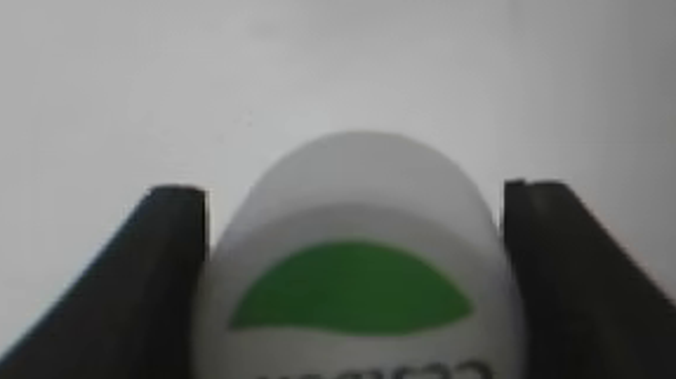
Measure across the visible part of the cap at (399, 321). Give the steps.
Physical size: about 2.9 cm
Edge pixels: (194, 321), (521, 321)
Size in pixels = 521 - 194 = 327 px
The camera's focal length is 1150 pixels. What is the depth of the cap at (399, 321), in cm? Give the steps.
Distance = focal length * physical size / size in pixels = 1150 * 2.9 / 327 = 10.2 cm
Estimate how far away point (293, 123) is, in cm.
20.0
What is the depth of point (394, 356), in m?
0.103
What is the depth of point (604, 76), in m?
0.192
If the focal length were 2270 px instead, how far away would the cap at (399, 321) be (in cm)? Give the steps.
Distance = focal length * physical size / size in pixels = 2270 * 2.9 / 327 = 20.1 cm
